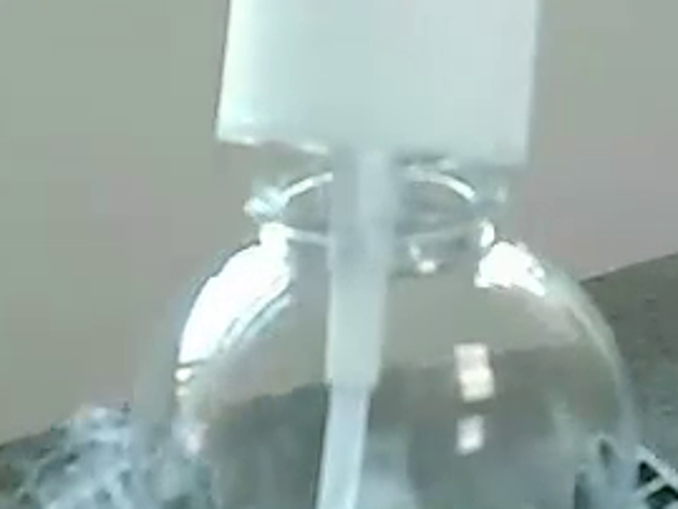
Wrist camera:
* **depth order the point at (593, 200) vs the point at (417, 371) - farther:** the point at (593, 200)
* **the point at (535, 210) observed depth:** 526 millimetres
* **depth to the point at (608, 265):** 552 millimetres
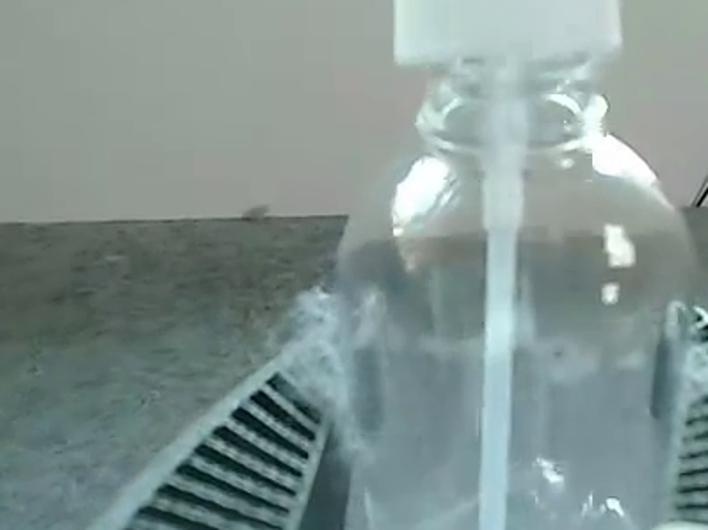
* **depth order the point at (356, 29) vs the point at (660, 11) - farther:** the point at (660, 11)
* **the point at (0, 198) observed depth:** 437 millimetres
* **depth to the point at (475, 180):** 97 millimetres
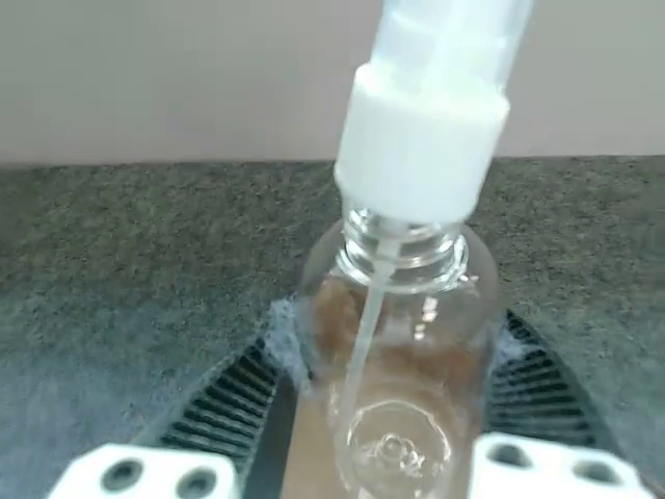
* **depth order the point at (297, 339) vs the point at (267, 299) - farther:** the point at (267, 299)
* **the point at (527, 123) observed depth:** 298 millimetres
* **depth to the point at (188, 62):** 294 millimetres
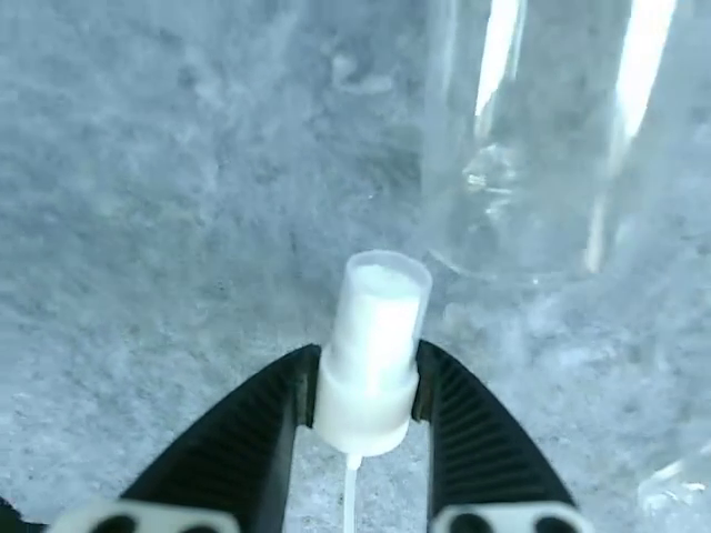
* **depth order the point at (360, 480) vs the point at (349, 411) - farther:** the point at (360, 480)
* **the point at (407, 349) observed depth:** 113 millimetres
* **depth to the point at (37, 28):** 107 millimetres
